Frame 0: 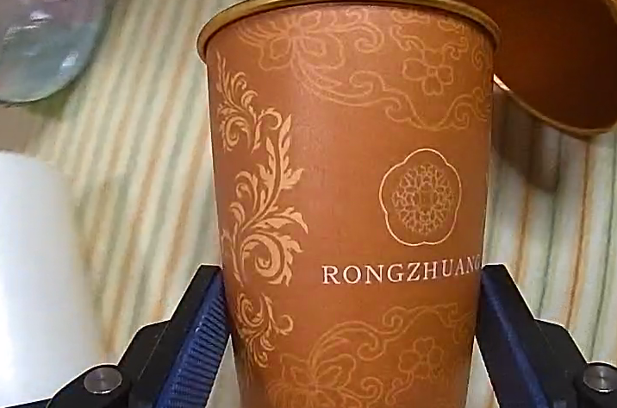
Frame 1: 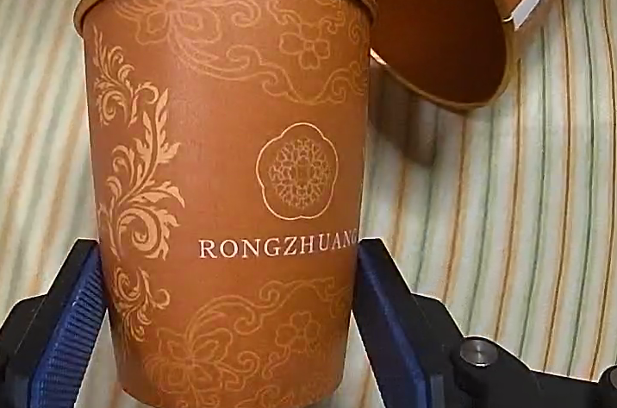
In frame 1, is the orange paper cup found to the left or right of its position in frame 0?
Left.
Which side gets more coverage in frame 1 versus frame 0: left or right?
Right.
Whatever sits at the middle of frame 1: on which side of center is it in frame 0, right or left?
Right.
